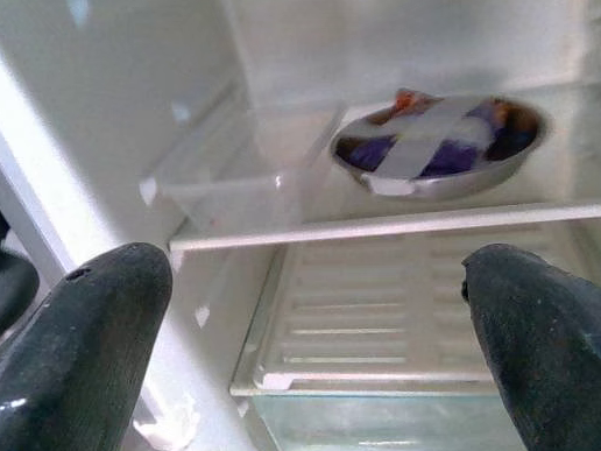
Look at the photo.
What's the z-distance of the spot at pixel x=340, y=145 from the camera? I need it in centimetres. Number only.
38.3
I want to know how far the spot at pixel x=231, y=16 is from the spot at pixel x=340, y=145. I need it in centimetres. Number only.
24.6
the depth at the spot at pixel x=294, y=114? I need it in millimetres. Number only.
546
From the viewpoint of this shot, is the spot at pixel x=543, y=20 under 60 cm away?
Yep.
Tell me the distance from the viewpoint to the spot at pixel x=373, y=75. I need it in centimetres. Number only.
53.0
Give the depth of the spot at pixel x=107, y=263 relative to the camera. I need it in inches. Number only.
3.4
